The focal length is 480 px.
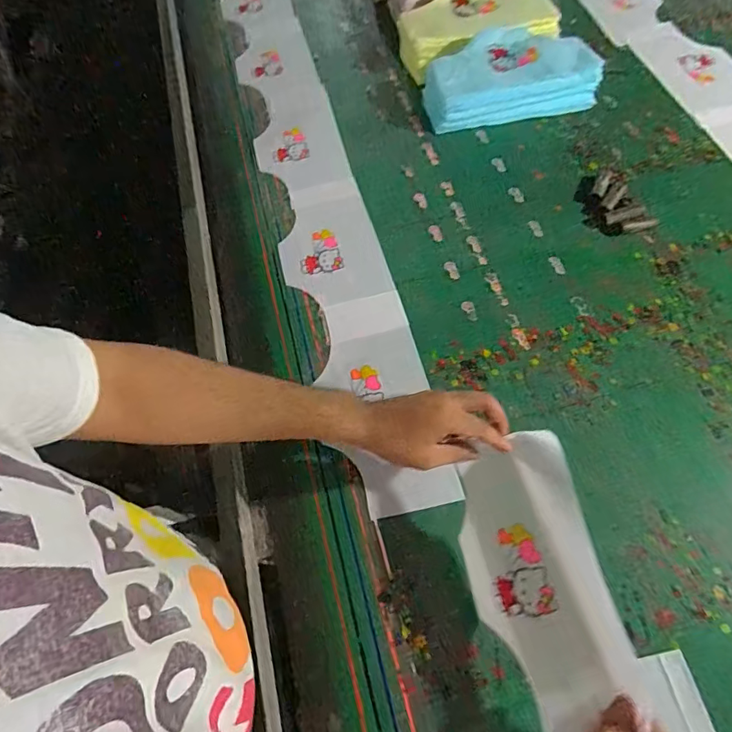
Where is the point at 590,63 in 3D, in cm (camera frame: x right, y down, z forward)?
(39.8, -53.4, 84.3)

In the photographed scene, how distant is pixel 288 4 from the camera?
1102mm

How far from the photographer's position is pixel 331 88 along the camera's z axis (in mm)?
1003

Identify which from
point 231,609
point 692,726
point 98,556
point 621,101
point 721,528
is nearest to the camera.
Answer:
point 98,556

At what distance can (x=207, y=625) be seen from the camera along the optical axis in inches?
14.84

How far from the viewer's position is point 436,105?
85.1cm

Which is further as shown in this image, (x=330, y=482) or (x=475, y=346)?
(x=475, y=346)

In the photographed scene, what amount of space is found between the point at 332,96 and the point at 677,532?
977 mm

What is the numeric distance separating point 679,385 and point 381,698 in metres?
0.522

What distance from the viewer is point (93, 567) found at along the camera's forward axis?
11.96 inches

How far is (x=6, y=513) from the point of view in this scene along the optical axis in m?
0.245

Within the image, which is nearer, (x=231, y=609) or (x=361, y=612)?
(x=231, y=609)

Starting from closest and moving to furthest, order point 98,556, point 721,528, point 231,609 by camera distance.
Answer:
1. point 98,556
2. point 231,609
3. point 721,528

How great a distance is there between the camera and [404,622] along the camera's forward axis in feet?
1.689

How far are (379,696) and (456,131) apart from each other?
2.840ft

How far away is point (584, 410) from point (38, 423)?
580 mm

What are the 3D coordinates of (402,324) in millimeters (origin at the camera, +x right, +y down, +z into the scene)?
(52, -59, 680)

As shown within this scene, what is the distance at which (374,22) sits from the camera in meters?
1.032

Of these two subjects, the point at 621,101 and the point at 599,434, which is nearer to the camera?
the point at 599,434

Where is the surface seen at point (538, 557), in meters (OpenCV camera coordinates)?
(0.170, 0.189, 0.476)

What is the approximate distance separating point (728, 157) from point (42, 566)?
1.087 meters

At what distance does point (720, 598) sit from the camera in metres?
0.514

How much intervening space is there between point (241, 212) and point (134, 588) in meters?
0.667
